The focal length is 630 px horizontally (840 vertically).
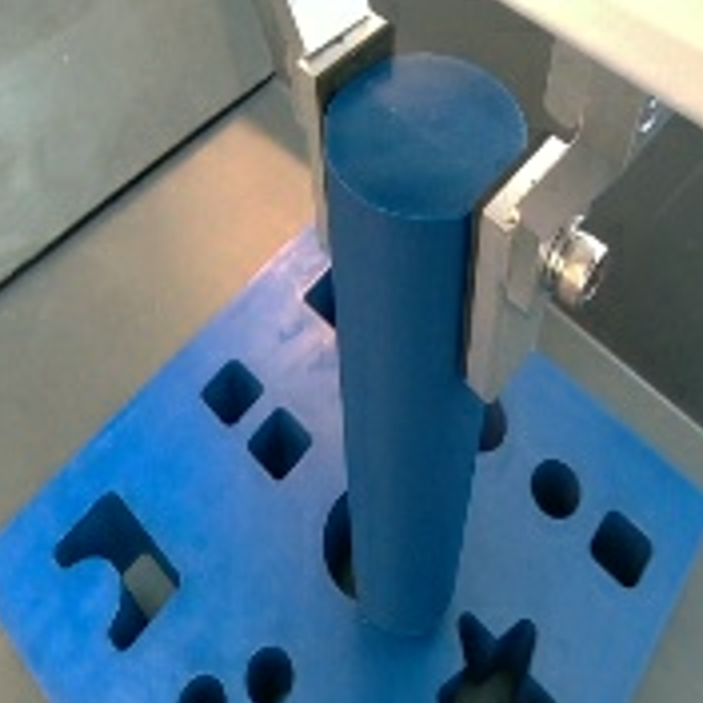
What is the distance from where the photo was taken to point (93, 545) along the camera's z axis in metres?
0.28

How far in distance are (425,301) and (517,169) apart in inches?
0.99

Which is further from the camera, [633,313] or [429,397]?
[633,313]

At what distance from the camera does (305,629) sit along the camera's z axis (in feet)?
0.81

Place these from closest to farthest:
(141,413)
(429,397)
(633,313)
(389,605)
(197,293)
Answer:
1. (429,397)
2. (389,605)
3. (141,413)
4. (633,313)
5. (197,293)

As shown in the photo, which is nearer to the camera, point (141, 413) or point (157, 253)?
point (141, 413)

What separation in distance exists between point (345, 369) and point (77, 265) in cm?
32.0

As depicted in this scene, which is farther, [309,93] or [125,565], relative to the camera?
[125,565]

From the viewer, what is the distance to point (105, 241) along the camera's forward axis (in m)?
0.42

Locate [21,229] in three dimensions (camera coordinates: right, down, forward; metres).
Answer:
(-0.209, -0.057, 0.413)

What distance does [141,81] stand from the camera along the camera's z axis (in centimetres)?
45.2

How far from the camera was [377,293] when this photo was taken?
12.5cm

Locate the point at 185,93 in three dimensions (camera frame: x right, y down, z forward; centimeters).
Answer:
(-11.9, -13.9, 47.0)

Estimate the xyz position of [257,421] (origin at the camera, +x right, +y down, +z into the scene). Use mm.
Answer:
(-43, 25, 293)

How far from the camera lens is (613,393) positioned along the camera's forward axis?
1.157 ft

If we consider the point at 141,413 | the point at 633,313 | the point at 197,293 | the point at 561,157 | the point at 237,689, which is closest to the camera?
the point at 561,157

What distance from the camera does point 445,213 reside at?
11.2 centimetres

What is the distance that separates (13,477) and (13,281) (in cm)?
11.4

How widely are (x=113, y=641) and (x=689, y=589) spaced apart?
27.1 centimetres

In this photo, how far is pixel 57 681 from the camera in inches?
9.41

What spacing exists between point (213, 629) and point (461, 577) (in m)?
0.10

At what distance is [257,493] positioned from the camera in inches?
10.84

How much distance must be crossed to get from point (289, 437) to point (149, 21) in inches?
10.79
